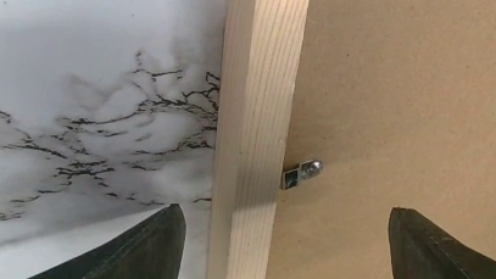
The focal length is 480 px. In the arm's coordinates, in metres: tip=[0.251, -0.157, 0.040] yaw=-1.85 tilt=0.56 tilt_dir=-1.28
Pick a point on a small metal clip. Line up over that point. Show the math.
Small metal clip: pixel (308, 169)
Going straight down, the gripper lands at: (278, 205)
Error right in the picture ≈ 0.017 m
Error up in the picture ≈ 0.002 m
Picture right, in the arm's axes = (cos(yaw), sin(yaw)) = (cos(-1.85), sin(-1.85)) = (-0.276, -0.961)
Picture up, in the arm's axes = (-sin(yaw), cos(yaw)) = (0.961, -0.276)
Move = error right × picture right + error up × picture up = 0.017 × (-0.276, -0.961) + 0.002 × (0.961, -0.276) = (-0.003, -0.017) m
Goal = tip + move = (0.251, -0.157) + (-0.003, -0.017) = (0.248, -0.174) m
Distance to move = √((-0.003)² + (-0.017)²) = 0.017 m
Lined up already (within 0.02 m)? 0.017 < 0.02, so yes
